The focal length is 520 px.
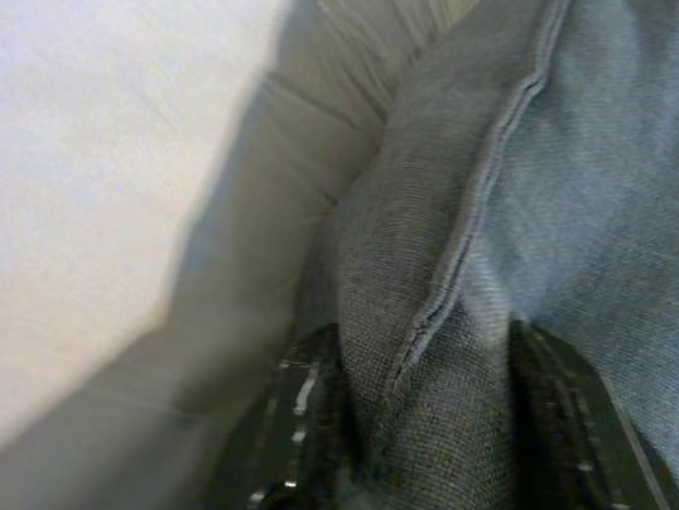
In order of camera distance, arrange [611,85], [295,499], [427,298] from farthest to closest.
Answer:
[611,85] > [427,298] > [295,499]

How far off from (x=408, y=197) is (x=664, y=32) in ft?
0.294

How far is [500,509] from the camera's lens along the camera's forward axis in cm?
8.3

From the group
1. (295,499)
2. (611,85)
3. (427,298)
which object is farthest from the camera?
(611,85)

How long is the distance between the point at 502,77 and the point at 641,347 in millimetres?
67

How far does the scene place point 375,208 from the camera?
0.363ft

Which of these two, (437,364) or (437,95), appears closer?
(437,364)

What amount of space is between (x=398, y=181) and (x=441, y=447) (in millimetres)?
55

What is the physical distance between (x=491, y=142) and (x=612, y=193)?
0.033 metres

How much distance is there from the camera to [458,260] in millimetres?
93

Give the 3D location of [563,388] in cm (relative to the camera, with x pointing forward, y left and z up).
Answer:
(8.1, -3.5, -2.1)

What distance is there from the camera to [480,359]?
8.8cm

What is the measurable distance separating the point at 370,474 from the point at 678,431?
0.061 m

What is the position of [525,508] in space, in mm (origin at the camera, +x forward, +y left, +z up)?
(84, -31, -42)

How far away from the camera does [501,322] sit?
9.4cm

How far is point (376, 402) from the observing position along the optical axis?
87mm

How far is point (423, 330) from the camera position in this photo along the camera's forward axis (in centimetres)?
8.8

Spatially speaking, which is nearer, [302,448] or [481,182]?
[302,448]

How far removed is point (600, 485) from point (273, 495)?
0.140ft

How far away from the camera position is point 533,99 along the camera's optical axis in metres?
0.114

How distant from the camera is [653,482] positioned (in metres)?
0.069

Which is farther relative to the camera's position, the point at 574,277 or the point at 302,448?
the point at 574,277

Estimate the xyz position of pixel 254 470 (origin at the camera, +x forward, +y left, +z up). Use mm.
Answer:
(70, 12, -29)
